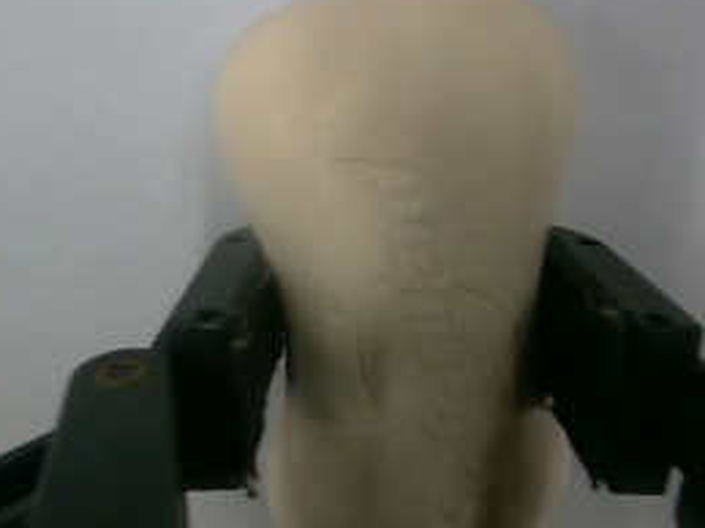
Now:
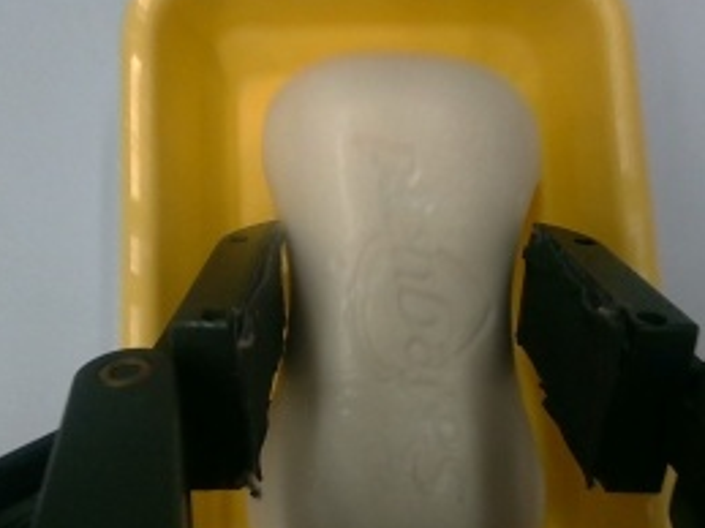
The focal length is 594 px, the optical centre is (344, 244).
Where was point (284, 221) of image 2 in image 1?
moved
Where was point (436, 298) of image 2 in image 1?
moved
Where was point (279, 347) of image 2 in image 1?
on the gripper
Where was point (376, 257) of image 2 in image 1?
moved
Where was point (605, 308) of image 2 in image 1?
on the gripper
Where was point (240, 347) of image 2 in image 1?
on the gripper
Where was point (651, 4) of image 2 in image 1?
out of view
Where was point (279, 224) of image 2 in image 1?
moved
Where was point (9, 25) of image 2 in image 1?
out of view
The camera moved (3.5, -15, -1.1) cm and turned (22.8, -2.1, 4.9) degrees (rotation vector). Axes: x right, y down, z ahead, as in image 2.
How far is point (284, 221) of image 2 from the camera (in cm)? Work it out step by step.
Same point in image 1: it moved, so can't triangulate
Estimated depth ≈ 8.8 cm
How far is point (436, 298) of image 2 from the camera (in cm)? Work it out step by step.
Same point in image 1: it moved, so can't triangulate
Estimated depth ≈ 8.0 cm
